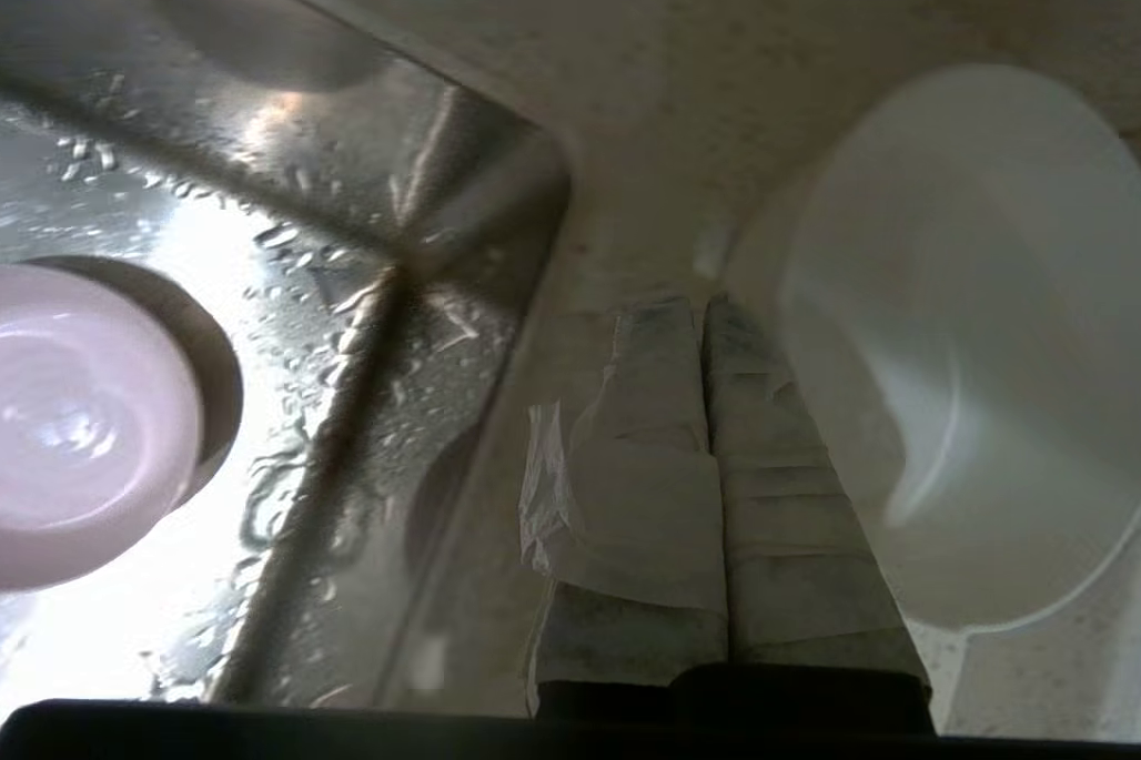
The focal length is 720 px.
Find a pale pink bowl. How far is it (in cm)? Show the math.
Pixel: (46, 427)
Endpoints: (59, 270), (59, 584)
Size in pixels = 584 - 270 = 314 px
Real size ≈ 13.2 cm
Distance from the camera = focal length × real size / size in pixels = 720 × 13.2 / 314 = 30.3 cm
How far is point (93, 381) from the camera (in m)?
0.304
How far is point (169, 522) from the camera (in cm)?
31.6
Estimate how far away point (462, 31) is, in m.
0.161
